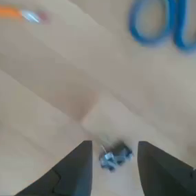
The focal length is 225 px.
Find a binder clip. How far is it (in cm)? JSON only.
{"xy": [115, 157], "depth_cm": 24.2}
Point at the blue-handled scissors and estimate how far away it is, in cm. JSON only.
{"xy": [175, 19], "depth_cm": 20.4}
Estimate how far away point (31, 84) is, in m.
0.231
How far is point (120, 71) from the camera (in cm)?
22.2
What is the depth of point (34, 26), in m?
0.215
